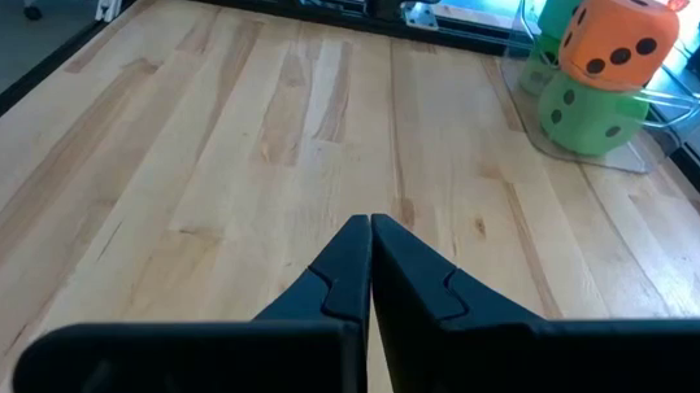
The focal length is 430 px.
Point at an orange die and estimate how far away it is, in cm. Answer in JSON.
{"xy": [621, 31], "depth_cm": 40.6}
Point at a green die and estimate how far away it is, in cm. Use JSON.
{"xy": [592, 118], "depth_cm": 45.8}
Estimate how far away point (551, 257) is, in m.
0.36
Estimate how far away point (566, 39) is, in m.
0.46
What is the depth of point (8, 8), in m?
2.21
